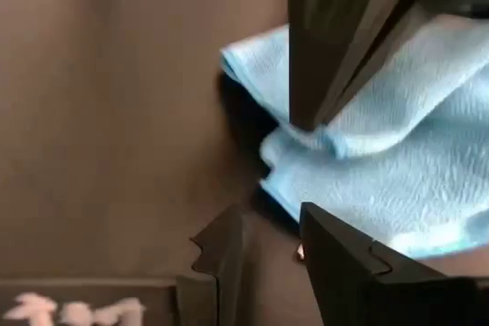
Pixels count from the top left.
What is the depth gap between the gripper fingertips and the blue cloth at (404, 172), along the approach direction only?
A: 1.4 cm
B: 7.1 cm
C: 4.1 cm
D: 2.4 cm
C
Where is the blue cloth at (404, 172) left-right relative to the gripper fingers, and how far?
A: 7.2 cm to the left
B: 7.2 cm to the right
B
